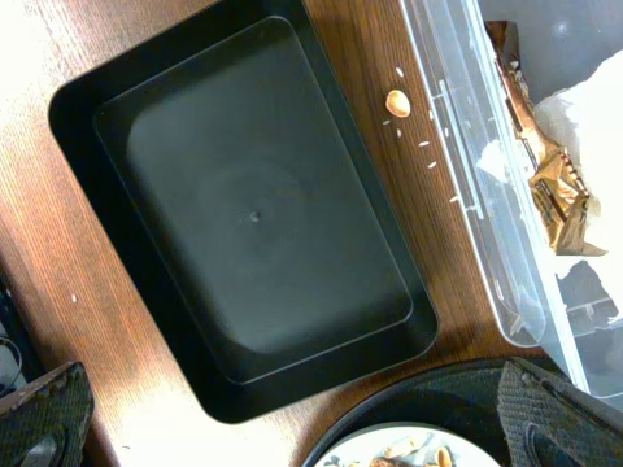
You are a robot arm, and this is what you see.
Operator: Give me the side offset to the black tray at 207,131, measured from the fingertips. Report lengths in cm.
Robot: 6.8 centimetres to the left
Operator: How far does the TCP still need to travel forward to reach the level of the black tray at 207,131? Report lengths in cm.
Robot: Approximately 24.5 centimetres
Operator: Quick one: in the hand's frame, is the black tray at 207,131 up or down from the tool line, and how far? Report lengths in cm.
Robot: 0.3 centimetres up
